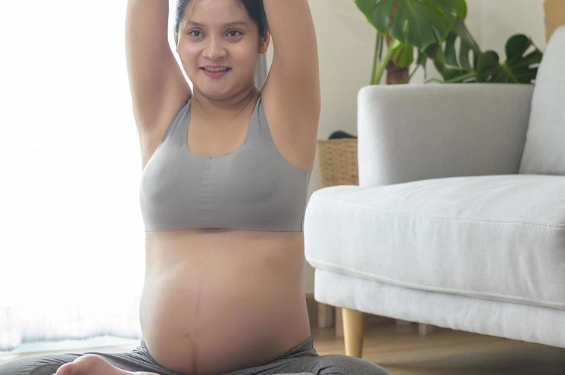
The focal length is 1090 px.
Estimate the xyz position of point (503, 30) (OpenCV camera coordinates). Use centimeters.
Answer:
(83, -59, 411)

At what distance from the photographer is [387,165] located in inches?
118

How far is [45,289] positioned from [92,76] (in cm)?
67

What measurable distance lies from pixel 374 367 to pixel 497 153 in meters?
1.55

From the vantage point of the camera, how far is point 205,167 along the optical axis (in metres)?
1.87

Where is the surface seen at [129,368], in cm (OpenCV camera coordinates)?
(-27, 32, 190)

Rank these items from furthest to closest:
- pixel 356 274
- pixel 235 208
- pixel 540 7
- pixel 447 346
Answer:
1. pixel 540 7
2. pixel 447 346
3. pixel 356 274
4. pixel 235 208

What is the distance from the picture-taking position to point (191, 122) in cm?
195

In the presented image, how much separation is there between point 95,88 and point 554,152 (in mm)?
1384

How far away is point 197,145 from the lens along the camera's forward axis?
1909 millimetres

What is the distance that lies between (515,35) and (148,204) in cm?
222

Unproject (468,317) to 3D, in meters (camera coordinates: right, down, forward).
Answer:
(0.42, 0.30, 2.51)

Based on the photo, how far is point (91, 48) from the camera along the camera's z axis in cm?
333

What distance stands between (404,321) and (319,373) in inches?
84.7

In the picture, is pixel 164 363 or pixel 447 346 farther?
pixel 447 346

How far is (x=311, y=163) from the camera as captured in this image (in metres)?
1.89

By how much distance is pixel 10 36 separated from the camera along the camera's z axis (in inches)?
127

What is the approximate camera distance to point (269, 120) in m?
1.90

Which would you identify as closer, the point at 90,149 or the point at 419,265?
the point at 419,265

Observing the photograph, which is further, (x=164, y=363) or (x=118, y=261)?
(x=118, y=261)

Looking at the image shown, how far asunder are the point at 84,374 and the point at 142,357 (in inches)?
7.2

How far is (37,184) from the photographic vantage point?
3.26 metres

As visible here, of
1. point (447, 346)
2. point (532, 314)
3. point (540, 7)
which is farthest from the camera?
point (540, 7)
